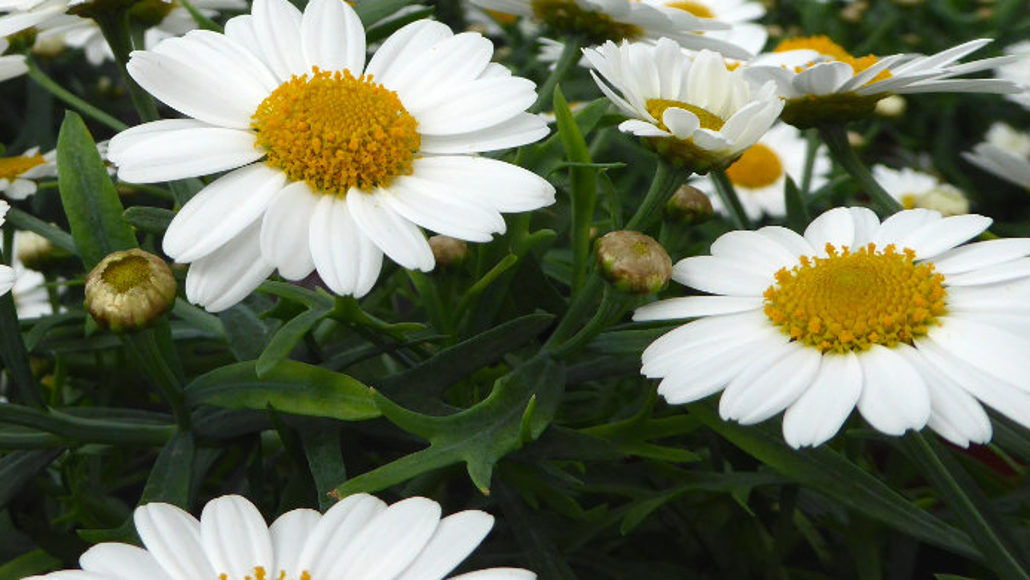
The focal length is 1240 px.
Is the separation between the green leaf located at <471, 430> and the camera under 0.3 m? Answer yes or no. Yes
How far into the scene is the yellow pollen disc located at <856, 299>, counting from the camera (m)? 0.110
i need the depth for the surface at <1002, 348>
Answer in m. 0.105
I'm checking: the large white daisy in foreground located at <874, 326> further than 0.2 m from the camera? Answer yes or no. No
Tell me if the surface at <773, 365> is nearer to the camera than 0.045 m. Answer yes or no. No
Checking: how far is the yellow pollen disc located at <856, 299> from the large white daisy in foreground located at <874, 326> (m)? 0.003
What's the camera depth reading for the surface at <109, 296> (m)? 0.116
